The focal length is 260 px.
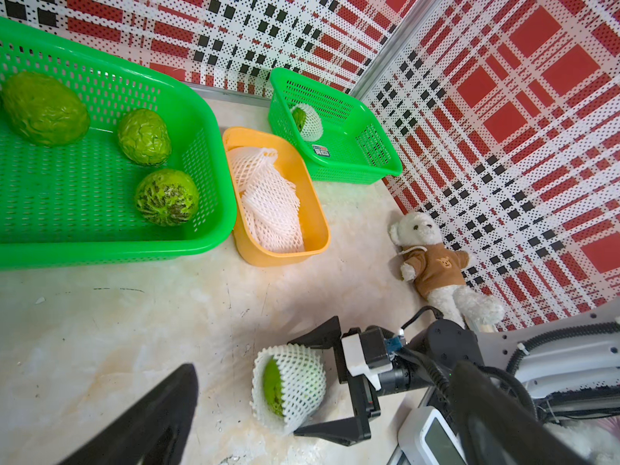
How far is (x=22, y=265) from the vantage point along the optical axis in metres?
0.214

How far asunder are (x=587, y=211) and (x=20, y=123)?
987 millimetres

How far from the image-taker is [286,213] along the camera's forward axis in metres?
0.436

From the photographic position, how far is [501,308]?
0.569m

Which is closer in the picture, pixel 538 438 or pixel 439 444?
pixel 538 438

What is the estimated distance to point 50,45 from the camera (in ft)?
1.014

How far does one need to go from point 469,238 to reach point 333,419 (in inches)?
24.20

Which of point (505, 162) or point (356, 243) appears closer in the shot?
point (356, 243)

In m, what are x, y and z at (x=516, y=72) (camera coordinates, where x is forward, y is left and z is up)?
(0.599, -0.496, 0.361)

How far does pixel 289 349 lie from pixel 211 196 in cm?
21.3

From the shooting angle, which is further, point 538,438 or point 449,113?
point 449,113

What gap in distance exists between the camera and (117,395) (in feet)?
0.903

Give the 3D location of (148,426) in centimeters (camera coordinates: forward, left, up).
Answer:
(7.3, 4.3, -4.9)

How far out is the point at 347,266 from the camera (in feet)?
1.820

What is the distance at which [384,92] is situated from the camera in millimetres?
827

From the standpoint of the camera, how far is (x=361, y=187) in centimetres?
74.1

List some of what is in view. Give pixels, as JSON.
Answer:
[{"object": "white foam net", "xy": [289, 386]}]

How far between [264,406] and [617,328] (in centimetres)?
40.1
